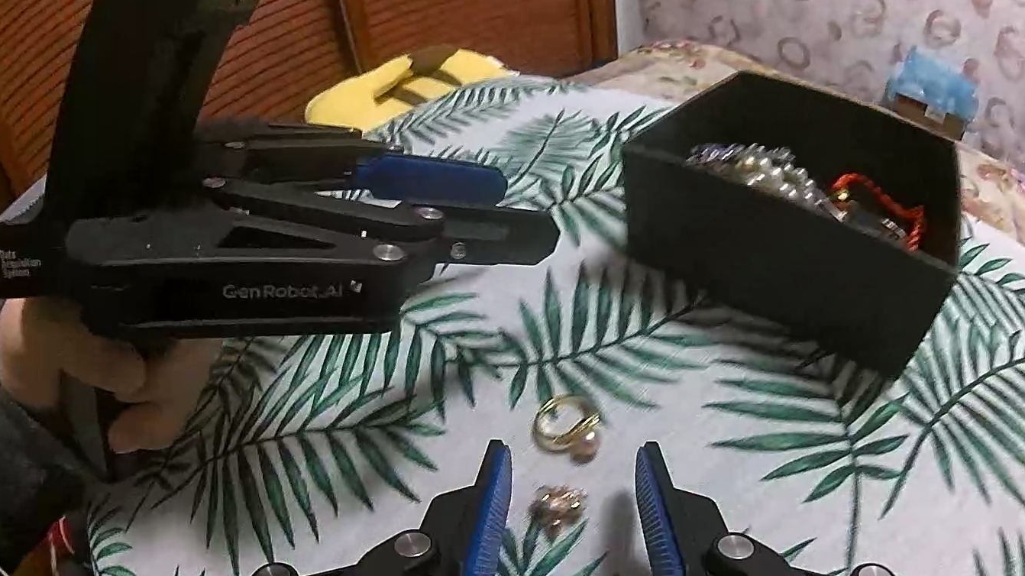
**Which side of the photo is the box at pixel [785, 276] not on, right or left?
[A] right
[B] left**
B

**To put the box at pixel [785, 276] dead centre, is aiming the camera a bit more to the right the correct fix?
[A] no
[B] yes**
B

